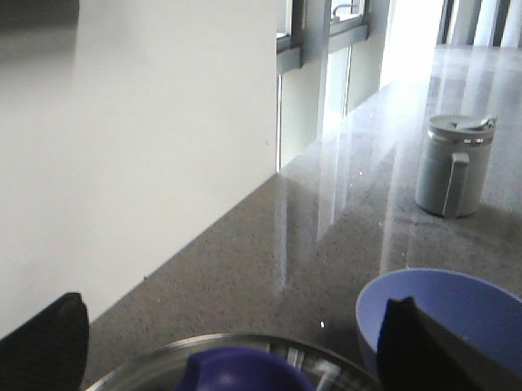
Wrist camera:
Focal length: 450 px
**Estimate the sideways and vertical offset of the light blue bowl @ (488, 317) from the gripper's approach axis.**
Shift 22.9 centimetres to the right and 16.9 centimetres down.

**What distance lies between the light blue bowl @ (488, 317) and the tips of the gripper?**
Around 37.4 centimetres, I'd say.

